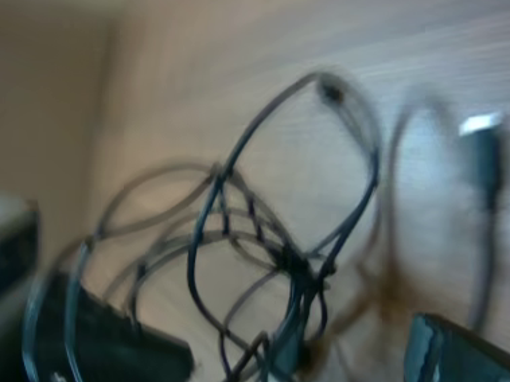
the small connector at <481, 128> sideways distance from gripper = right: 12 centimeters
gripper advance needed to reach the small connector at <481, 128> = 11 centimeters
